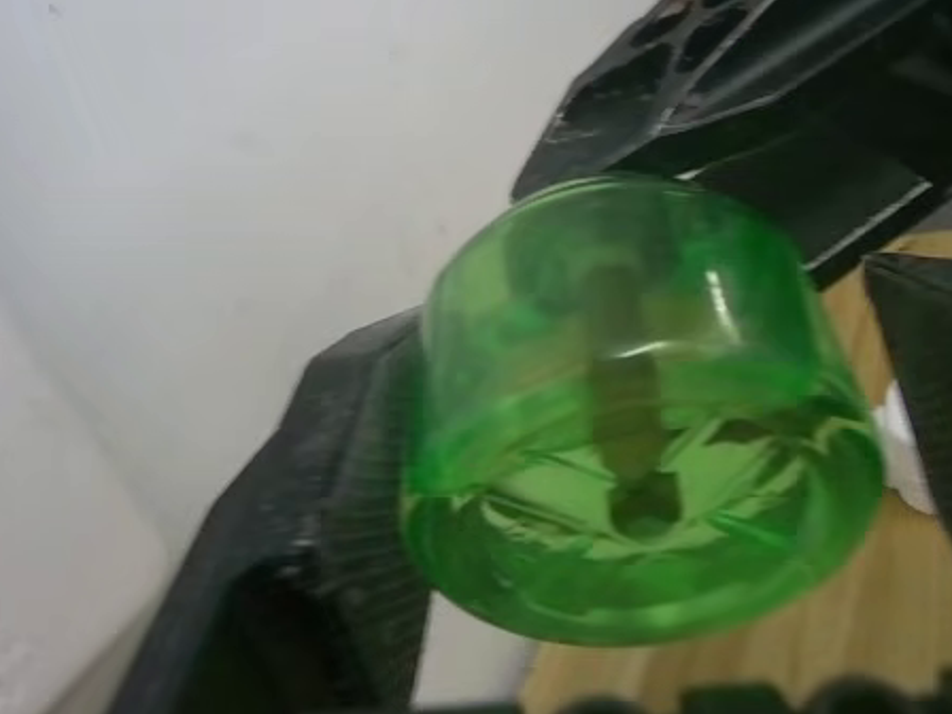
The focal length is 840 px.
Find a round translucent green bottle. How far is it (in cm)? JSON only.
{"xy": [647, 460], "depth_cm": 8.1}
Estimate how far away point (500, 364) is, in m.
0.078
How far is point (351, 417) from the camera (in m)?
0.077
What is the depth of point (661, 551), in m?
0.090
